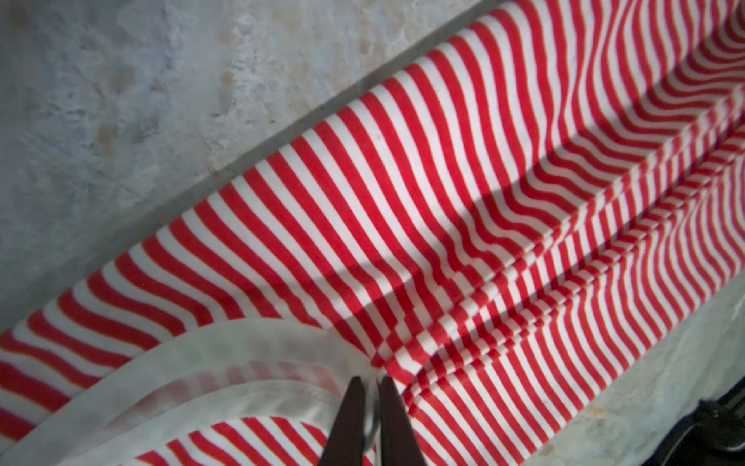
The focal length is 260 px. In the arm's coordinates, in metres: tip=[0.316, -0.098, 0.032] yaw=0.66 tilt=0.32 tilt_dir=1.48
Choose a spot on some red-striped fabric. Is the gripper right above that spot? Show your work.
Red-striped fabric: pixel (500, 222)
Spot straight below the gripper: (357, 363)
Offset right in the picture ~ 0.068 m
Offset up in the picture ~ 0.051 m
Picture right, in the arm's axes = (cos(yaw), sin(yaw)) = (cos(0.66), sin(0.66)) = (0.790, 0.613)
Picture up, in the arm's axes = (-sin(yaw), cos(yaw)) = (-0.613, 0.790)
Move = offset right * picture right + offset up * picture up = 0.068 * (0.790, 0.613) + 0.051 * (-0.613, 0.790) = (0.022, 0.082) m
Goal = tip + move = (0.316, -0.098) + (0.022, 0.082) = (0.338, -0.016) m
Length of the move = sqrt(0.022**2 + 0.082**2) = 0.085 m
Lined up (within 0.02 m)? 0.085 >= 0.02, so no
